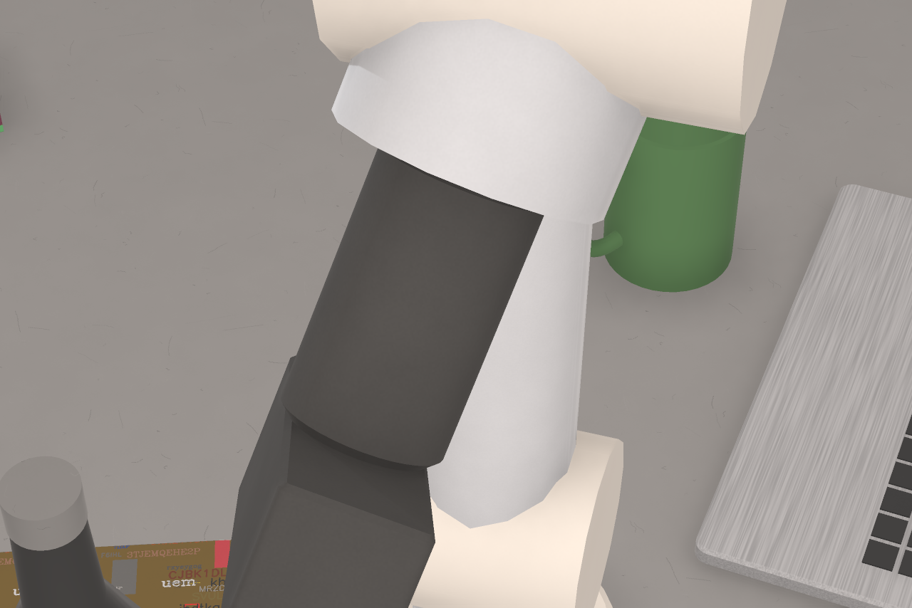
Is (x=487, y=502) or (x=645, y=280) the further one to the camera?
(x=645, y=280)

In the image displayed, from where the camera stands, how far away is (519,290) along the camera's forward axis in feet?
2.792

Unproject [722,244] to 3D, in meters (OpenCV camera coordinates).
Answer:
(0.156, -0.035, 1.249)

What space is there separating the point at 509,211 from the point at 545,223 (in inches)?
12.27

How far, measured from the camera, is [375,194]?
20.86 inches

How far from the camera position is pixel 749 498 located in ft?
3.714

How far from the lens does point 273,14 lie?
1.451 m

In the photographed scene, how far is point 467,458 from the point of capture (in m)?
0.914

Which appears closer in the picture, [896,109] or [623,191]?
[623,191]

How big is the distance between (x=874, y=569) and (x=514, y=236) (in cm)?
62.3

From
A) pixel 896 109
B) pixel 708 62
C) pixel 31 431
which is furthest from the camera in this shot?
pixel 896 109

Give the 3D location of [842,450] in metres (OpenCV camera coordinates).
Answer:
(0.209, 0.079, 1.155)

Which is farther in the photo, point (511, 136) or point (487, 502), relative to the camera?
point (487, 502)

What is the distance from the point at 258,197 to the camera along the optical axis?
4.331ft

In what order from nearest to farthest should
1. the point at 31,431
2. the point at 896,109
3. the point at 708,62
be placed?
the point at 708,62 → the point at 31,431 → the point at 896,109

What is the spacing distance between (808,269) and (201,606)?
442mm

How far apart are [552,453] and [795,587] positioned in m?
0.235

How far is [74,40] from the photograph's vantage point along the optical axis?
56.37 inches

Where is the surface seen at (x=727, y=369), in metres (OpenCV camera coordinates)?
(0.154, 0.037, 1.215)

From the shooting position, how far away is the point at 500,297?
0.536 m

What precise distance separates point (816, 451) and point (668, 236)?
15.7 centimetres

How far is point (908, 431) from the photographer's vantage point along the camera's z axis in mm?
1163

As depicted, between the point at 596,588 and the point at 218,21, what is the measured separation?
23.40 inches
